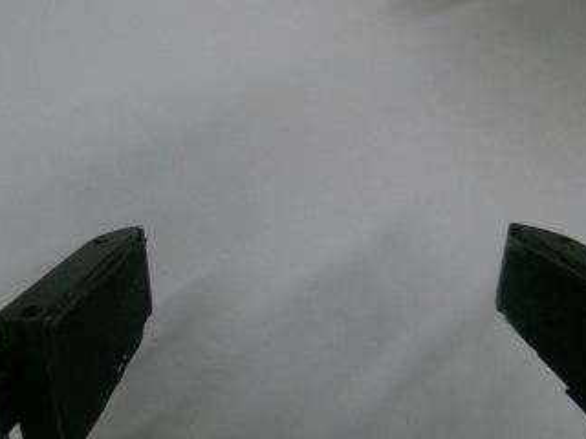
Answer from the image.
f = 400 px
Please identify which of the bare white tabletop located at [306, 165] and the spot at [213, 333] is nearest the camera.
spot at [213, 333]
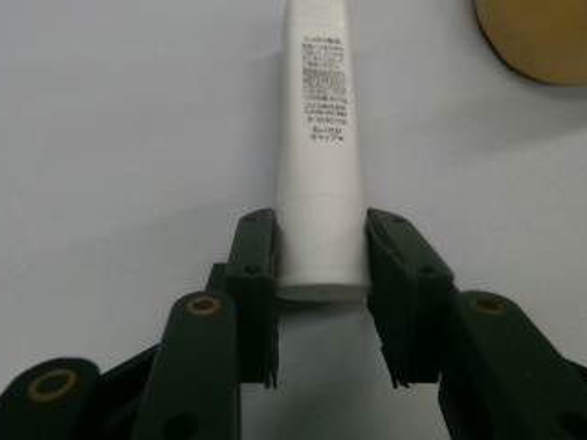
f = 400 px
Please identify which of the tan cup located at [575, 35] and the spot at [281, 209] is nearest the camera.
spot at [281, 209]
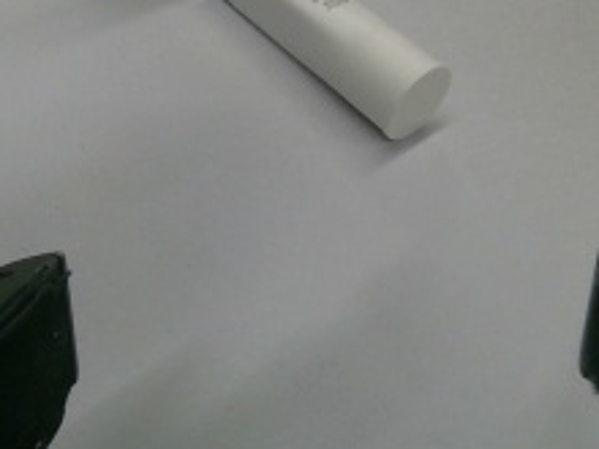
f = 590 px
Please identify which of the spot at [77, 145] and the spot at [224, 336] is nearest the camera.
spot at [224, 336]
